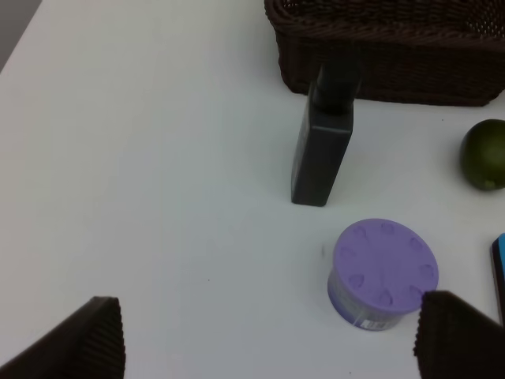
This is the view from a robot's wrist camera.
**Euclidean distance, fingertips → the tub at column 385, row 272 in mm? Tell me briefly.**
About 242 mm straight-line.

**The dark basket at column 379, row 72, relative to the gripper: left side or right side? Tell me briefly.**
Hmm, right.

**Going 900 mm along the direction the fingers point: short of the dark basket still?**
no

